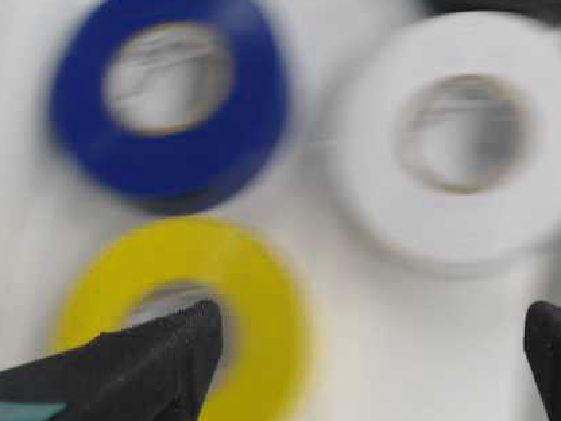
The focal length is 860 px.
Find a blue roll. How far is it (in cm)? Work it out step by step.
Location: (177, 169)
Edges: (97, 178), (255, 3)
Apparent span = sqrt((255 - 97)^2 + (178 - 3)^2) = 236 px
True span ≈ 7.1 cm
Depth = focal length * true span / apparent span = 860 * 7.1 / 236 = 25.9 cm
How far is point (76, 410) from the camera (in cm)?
10.6
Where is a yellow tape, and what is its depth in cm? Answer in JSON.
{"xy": [213, 254], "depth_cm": 24.3}
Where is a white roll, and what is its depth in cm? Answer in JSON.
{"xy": [474, 131], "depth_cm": 26.1}
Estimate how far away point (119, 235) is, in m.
0.268
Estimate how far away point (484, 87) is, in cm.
24.8
